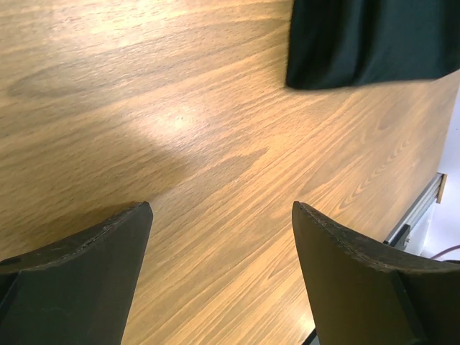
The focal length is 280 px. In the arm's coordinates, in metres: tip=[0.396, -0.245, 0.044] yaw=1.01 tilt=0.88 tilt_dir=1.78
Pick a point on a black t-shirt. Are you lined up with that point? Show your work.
Black t-shirt: pixel (366, 39)
Spot straight below the gripper: (189, 191)
Offset right in the picture ≈ 0.133 m
Offset up in the picture ≈ 0.093 m
Picture right, in the arm's axes = (cos(yaw), sin(yaw)) = (cos(1.01), sin(1.01)) = (0.532, 0.847)
Picture up, in the arm's axes = (-sin(yaw), cos(yaw)) = (-0.847, 0.532)
Move = offset right * picture right + offset up * picture up = 0.133 * (0.532, 0.847) + 0.093 * (-0.847, 0.532) = (-0.008, 0.162) m
Target = tip + move = (0.396, -0.245) + (-0.008, 0.162) = (0.388, -0.083) m
Length of the move = sqrt((-0.008)^2 + 0.162^2) = 0.162 m
Lined up (within 0.02 m)? 0.162 >= 0.02, so no
